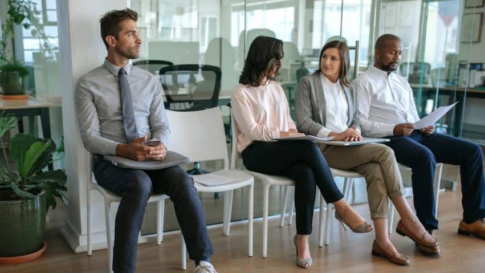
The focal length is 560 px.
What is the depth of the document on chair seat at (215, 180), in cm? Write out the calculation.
Edge pixels: (193, 179), (238, 179)
True size ≈ 24.3 cm
Size in the image = 238 - 193 = 45 px
Distance = focal length * true size / size in the image = 560 * 24.3 / 45 = 302.4 cm
